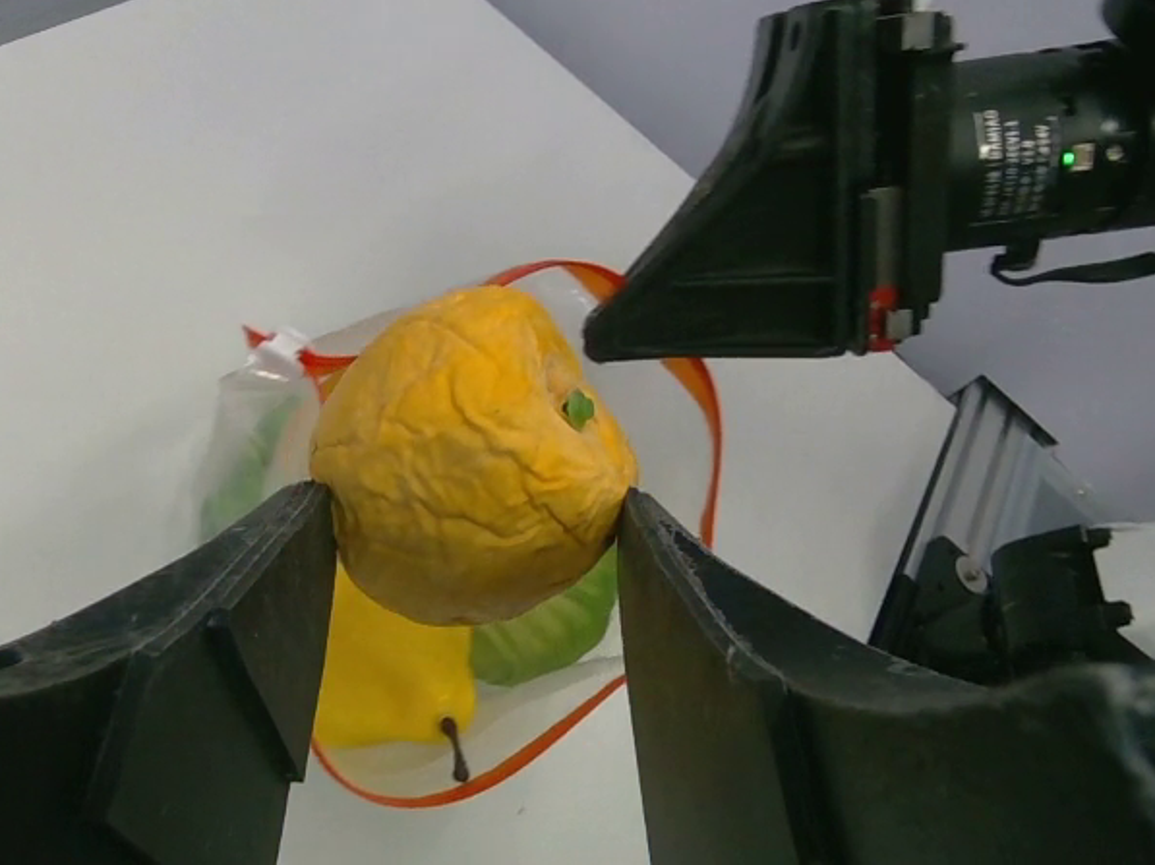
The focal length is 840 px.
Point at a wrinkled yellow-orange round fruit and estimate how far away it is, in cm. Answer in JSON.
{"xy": [474, 463], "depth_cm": 13.2}
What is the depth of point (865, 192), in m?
0.231
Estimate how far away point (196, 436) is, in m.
0.465
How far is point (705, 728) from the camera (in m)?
0.080
